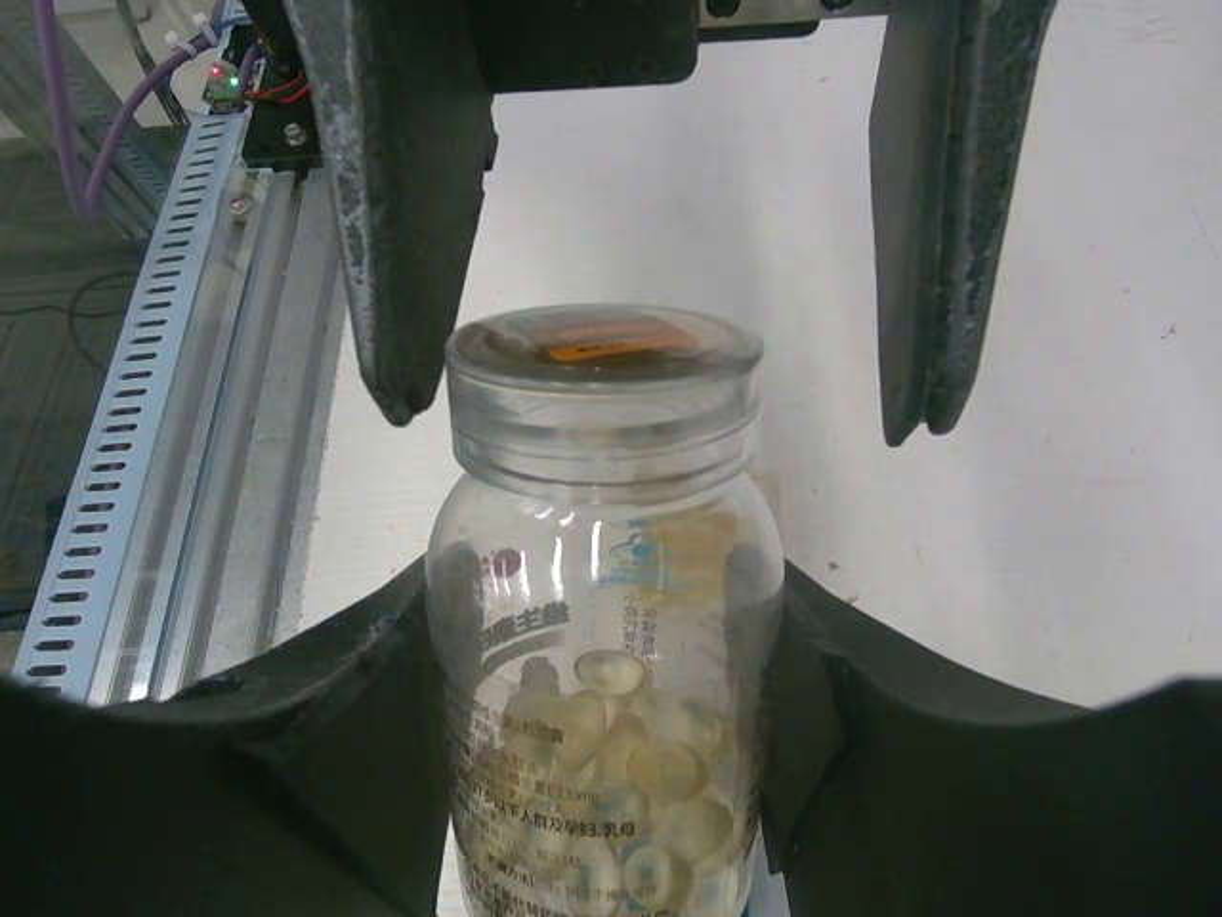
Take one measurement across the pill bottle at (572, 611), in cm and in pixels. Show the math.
True span: about 4.8 cm
Opposite edges: (428, 611), (779, 611)
Apparent span = 779 - 428 = 351 px
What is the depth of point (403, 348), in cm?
9.7
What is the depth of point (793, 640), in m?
0.099
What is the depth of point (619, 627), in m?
0.086
